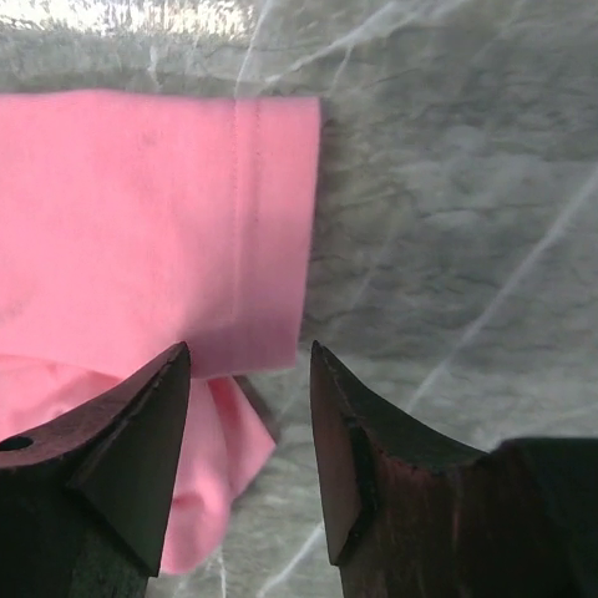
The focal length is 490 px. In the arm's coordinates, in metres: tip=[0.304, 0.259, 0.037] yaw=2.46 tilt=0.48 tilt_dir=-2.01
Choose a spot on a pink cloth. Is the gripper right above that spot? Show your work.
Pink cloth: pixel (54, 237)
Going straight down, the gripper lands at: (254, 337)
Offset right in the image ≈ -0.061 m
Offset up in the image ≈ 0.033 m
Image right, in the arm's axes = (cos(yaw), sin(yaw)) = (cos(2.46), sin(2.46)) = (-0.777, 0.630)
Image up, in the arm's axes = (-sin(yaw), cos(yaw)) = (-0.630, -0.777)
Move = offset right × image right + offset up × image up = -0.061 × (-0.777, 0.630) + 0.033 × (-0.630, -0.777) = (0.027, -0.064) m
Target = tip + move = (0.304, 0.259) + (0.027, -0.064) = (0.331, 0.195) m
Length of the move = √(0.027² + (-0.064)²) = 0.069 m
Lined up (within 0.02 m)? 0.069 ≥ 0.02, so no
